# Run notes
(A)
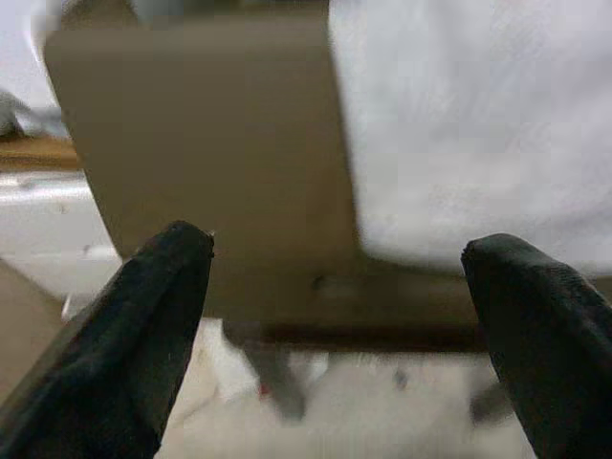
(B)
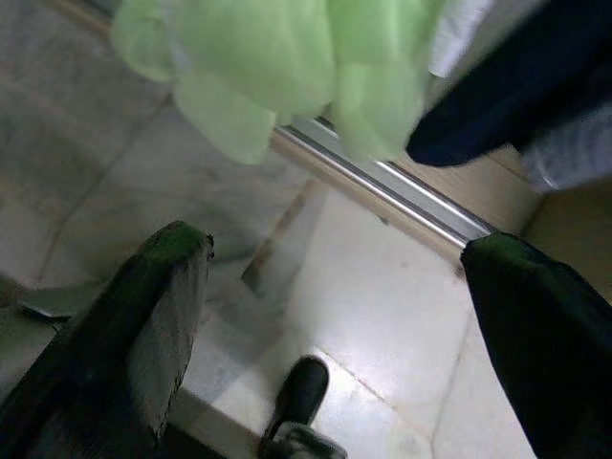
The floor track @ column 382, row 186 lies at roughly 534 millimeters from the camera.
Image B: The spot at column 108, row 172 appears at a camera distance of 668 millimeters.
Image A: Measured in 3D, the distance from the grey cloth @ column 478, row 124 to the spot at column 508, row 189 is 31 millimeters.
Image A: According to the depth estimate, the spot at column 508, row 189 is 162 millimeters from the camera.
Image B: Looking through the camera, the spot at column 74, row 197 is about 665 millimeters away.
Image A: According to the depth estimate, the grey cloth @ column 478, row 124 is 155 millimeters from the camera.
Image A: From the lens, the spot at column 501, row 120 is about 152 millimeters away.
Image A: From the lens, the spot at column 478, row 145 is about 158 millimeters away.
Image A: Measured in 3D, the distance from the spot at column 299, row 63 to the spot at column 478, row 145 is 84 millimeters.
